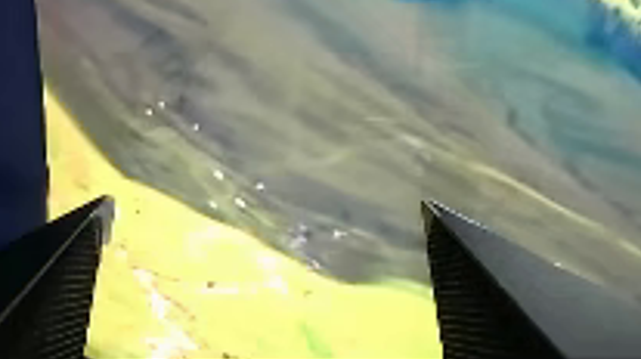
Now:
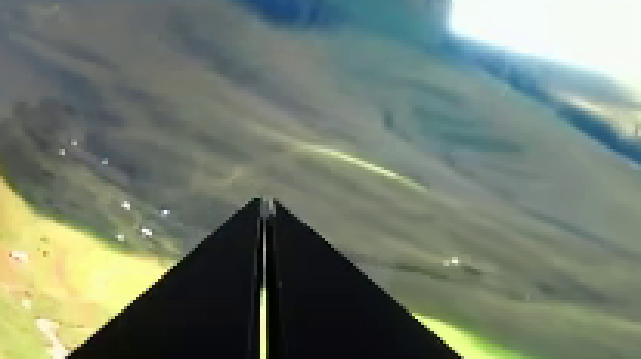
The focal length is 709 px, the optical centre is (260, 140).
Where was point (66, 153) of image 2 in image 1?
[153, 113]
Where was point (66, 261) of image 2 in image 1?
[158, 224]
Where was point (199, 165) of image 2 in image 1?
[299, 143]
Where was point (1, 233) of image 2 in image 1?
[90, 187]
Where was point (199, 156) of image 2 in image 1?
[299, 133]
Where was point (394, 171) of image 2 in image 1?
[512, 174]
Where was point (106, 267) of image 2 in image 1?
[200, 235]
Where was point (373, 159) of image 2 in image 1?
[489, 158]
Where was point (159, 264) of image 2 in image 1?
[255, 239]
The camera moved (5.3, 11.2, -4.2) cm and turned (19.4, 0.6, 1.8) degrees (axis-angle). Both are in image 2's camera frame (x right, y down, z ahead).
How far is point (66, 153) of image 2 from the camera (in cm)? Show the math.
Same point in image 1: (153, 113)
Lens distortion: small
Without the rotation = (153, 113) rotated by (-19.4, -0.6, -1.8) degrees = (143, 364)
Shift in y = 364 - 153 = 211 px
Pixels from centre = 364 - 140 = 224 px
Depth = (focal length · move down - pixels from centre · move ahead) / shift = (709 · 11.2 - 224 · (-4.2)) / 211 = (7940.8 - (-940.8)) / 211 = 8881.6 / 211 = 42.1 cm
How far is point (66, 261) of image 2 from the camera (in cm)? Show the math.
Same point in image 1: (158, 224)
Lens distortion: small
Without the rotation = (158, 224) rotated by (-19.4, -0.6, -1.8) degrees = (146, 492)
Shift in y = 492 - 261 = 231 px
Pixels from centre = 492 - 140 = 352 px
Depth = (focal length · move down - pixels from centre · move ahead) / shift = (709 · 11.2 - 352 · (-4.2)) / 231 = (7940.8 - (-1478.4)) / 231 = 9419.2 / 231 = 40.8 cm
